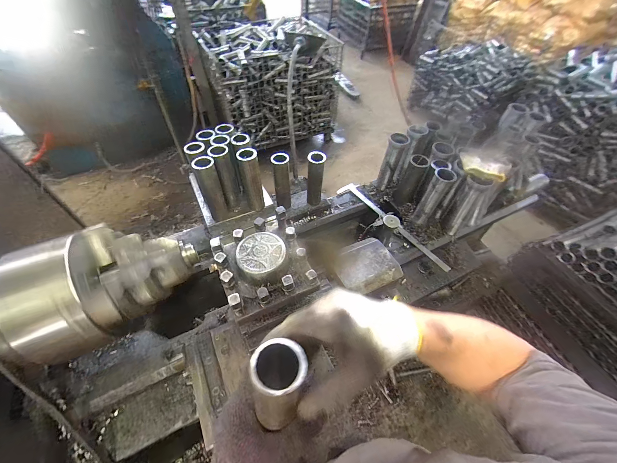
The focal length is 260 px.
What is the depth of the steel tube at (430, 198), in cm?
74.4
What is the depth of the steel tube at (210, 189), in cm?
64.1
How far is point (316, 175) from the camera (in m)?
0.73
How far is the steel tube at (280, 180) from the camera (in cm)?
74.6
